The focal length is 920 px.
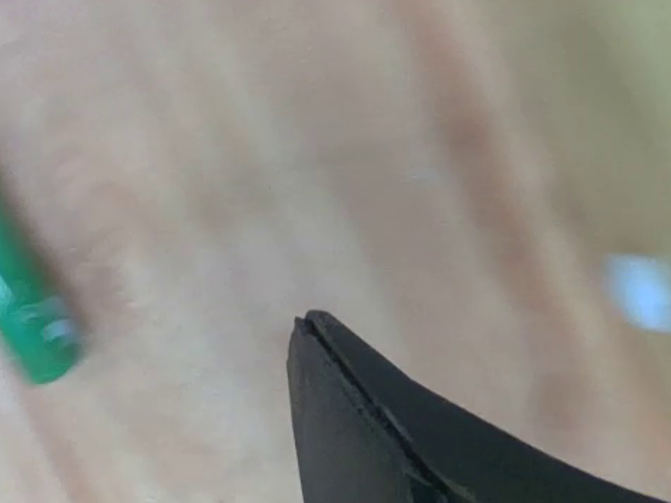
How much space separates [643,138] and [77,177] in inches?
6.03

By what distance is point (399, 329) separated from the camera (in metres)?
0.267

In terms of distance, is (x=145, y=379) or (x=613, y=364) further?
(x=613, y=364)

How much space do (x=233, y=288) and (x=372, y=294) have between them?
0.039 metres

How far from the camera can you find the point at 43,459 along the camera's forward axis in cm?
25.3

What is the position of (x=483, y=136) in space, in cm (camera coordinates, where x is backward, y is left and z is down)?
(-25.6, -3.8, -3.1)

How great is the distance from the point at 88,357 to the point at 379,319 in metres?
0.082

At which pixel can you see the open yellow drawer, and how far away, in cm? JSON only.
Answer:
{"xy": [636, 30], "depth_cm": 25.9}

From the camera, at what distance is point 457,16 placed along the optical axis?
245 millimetres

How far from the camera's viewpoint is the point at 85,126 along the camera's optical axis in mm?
229

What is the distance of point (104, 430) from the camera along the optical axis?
0.254 metres

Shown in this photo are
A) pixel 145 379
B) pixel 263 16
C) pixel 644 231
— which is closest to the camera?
pixel 263 16

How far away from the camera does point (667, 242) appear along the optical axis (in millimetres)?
279

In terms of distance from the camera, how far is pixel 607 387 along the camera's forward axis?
0.288m

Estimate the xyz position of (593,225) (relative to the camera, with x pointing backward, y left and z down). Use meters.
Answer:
(-0.272, -0.069, -0.007)

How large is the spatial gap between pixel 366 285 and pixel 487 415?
5.6 centimetres

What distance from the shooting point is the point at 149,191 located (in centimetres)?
23.8

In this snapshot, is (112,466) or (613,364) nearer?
(112,466)
